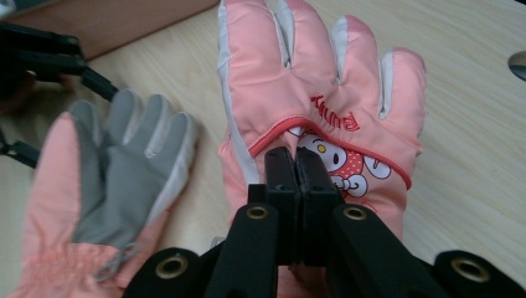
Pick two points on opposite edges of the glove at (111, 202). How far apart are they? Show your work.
Actual span ≈ 9.4 cm
Edges: (34, 182), (166, 217)
Apparent span = sqrt((166 - 34)^2 + (217 - 182)^2) = 137 px
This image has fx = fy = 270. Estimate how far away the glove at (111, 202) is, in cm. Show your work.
Distance from the camera = focal length * actual span / apparent span = 270 * 9.4 / 137 = 18.5 cm
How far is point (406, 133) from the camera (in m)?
0.12
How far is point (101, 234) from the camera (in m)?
0.18
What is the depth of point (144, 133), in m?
0.23
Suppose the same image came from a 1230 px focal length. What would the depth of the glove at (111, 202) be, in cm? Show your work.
Distance from the camera = focal length * actual span / apparent span = 1230 * 9.4 / 137 = 84.4 cm
